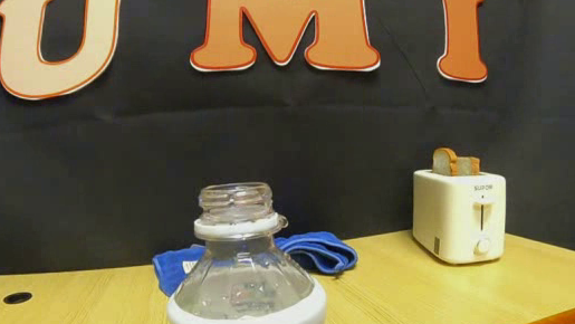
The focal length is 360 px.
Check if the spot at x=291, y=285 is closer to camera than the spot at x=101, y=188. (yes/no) yes
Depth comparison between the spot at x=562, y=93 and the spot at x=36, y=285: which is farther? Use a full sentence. In terms of distance to the camera, between the spot at x=562, y=93 and the spot at x=36, y=285 the larger belongs to the spot at x=562, y=93.
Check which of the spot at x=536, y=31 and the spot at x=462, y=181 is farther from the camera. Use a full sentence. Between the spot at x=536, y=31 and the spot at x=462, y=181, the one lying at greater depth is the spot at x=536, y=31.
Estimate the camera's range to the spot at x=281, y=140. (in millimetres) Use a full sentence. Looking through the camera, the spot at x=281, y=140 is about 620 mm away.
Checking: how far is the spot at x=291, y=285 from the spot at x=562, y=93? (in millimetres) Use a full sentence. The Euclidean distance from the spot at x=291, y=285 to the spot at x=562, y=93 measures 918 mm.
